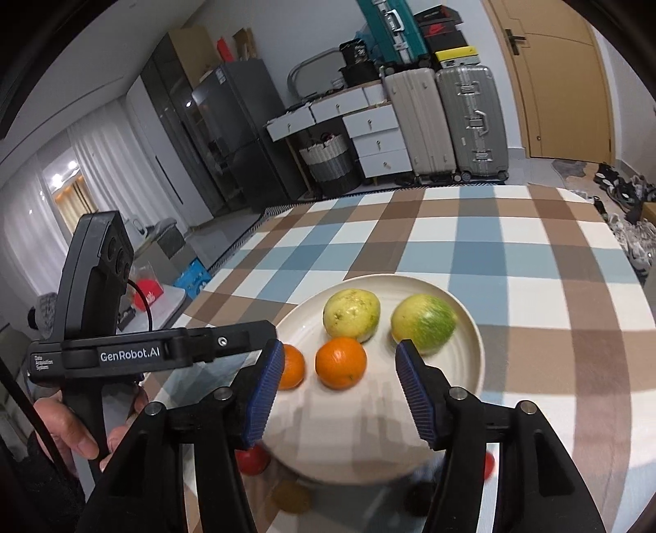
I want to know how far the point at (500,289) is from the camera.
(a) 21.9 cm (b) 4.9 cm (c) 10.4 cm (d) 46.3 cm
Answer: (a)
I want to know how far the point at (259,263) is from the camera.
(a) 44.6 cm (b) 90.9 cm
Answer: (a)
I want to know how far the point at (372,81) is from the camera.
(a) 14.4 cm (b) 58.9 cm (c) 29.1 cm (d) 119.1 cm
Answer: (d)
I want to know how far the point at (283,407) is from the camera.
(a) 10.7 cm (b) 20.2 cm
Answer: (b)
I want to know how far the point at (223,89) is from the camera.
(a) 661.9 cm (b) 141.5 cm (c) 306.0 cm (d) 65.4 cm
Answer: (b)
